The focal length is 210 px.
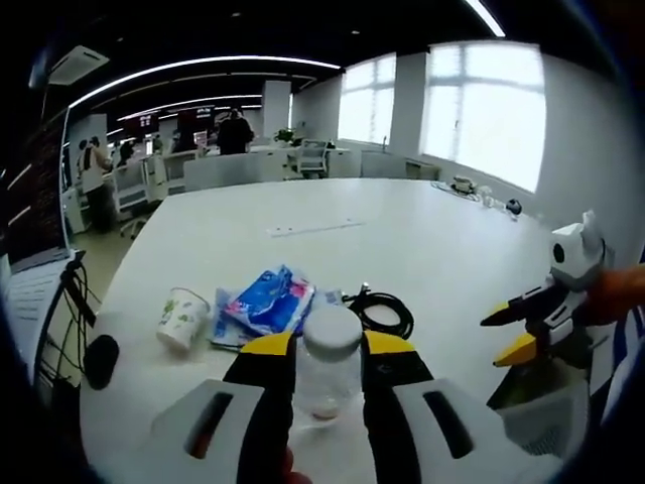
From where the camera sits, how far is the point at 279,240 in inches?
20.92

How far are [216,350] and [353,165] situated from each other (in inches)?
146.03

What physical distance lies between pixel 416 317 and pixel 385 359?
0.972 ft

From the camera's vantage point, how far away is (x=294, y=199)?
0.837m

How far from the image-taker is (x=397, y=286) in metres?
0.403

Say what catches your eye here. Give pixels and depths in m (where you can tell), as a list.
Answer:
- white table (423, 242): 0.584 m
- clear plastic bottle (327, 365)

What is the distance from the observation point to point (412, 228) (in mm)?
665

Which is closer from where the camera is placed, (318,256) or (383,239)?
(318,256)

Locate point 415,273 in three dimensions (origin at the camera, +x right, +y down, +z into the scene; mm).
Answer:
(195, 75, 446)

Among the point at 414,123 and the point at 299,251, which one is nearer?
the point at 299,251

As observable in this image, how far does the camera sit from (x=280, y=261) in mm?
450

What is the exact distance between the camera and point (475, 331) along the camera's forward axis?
291 millimetres

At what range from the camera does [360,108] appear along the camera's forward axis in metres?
3.595

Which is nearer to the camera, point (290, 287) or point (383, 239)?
point (290, 287)

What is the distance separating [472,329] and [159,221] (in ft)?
3.090

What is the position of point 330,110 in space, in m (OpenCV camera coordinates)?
(0.038, -3.131, 4.463)

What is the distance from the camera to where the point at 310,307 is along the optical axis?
0.329 metres

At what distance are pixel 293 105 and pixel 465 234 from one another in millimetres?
7050
